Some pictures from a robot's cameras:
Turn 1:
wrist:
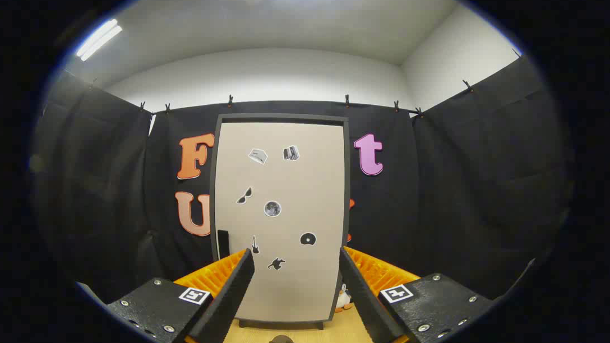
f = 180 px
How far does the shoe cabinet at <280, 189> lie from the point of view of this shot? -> Approx. 45.3 centimetres
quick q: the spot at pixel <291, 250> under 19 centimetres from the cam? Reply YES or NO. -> NO
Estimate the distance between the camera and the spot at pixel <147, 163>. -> Approx. 89.4 centimetres
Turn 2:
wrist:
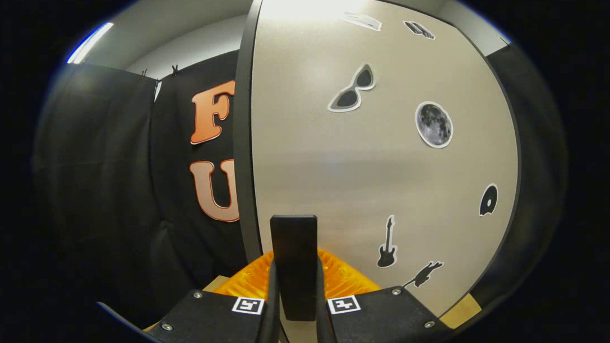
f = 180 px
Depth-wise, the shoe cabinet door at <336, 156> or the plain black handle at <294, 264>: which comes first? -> The plain black handle
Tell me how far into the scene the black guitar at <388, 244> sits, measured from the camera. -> Approx. 13.6 centimetres
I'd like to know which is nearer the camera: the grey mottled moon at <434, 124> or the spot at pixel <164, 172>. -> The grey mottled moon at <434, 124>
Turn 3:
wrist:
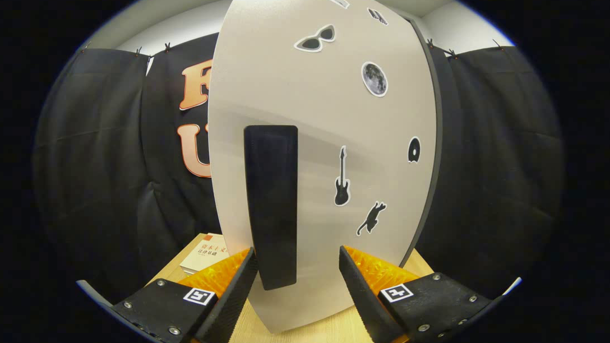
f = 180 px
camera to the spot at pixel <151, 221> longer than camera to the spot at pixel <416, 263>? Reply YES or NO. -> YES
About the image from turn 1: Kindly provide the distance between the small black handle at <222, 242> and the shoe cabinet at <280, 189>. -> Approx. 22.2 centimetres
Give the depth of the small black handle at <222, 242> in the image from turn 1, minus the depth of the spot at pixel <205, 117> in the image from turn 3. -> -26.0 centimetres
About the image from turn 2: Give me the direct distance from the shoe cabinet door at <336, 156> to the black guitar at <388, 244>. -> Approx. 9.8 centimetres
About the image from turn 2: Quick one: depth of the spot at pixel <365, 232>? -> Approx. 13.7 centimetres
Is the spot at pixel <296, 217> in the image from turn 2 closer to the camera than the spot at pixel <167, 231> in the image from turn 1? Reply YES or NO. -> YES
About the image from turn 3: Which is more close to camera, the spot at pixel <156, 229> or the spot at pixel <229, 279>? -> The spot at pixel <229, 279>
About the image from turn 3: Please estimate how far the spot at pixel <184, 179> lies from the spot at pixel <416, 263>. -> Approx. 110.8 centimetres
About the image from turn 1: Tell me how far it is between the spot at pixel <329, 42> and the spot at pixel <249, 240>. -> Approx. 211.7 centimetres
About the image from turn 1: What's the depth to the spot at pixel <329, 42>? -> Approx. 148.4 centimetres
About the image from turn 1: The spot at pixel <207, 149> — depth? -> Approx. 97.5 centimetres
